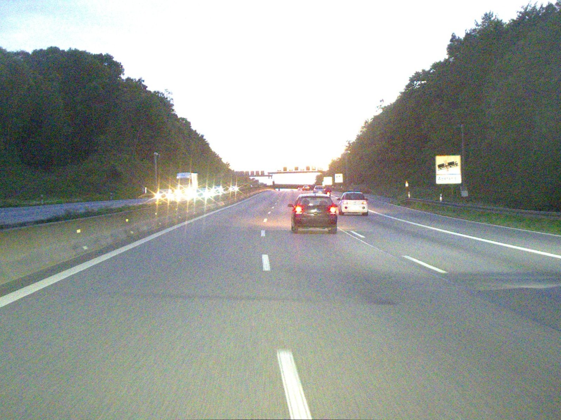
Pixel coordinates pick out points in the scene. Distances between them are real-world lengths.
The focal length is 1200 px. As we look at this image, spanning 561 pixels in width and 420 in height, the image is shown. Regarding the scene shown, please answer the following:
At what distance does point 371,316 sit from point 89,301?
406 centimetres

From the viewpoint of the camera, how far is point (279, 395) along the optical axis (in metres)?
9.07

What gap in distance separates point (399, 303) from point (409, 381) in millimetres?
6952

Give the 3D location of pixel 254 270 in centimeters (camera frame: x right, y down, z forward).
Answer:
(-50, 116, 2338)

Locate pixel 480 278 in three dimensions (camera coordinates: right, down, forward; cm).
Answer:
(364, 124, 2191)

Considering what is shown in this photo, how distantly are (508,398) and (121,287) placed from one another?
1075cm

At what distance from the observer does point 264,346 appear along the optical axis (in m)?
12.0

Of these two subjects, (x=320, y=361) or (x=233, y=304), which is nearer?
(x=320, y=361)

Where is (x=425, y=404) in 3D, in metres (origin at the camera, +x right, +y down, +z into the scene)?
(1.05, 1.40, 8.73)

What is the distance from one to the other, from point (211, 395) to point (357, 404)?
1.11 metres

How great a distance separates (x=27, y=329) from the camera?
43.2ft

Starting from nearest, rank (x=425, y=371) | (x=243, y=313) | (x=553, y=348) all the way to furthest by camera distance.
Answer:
(x=425, y=371) < (x=553, y=348) < (x=243, y=313)

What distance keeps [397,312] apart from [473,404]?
22.3 ft

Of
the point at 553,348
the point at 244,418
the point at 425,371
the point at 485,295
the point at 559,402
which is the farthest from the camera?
the point at 485,295

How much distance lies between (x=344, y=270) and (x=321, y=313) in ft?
28.0

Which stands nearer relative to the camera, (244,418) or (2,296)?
(244,418)

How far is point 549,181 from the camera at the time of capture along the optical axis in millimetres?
78259

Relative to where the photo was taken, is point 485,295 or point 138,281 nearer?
point 485,295

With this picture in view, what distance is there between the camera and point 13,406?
27.8ft

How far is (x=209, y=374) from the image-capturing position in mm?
10051

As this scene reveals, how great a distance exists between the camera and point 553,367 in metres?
10.8

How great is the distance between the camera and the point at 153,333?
1292cm

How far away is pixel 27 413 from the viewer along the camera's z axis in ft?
27.1
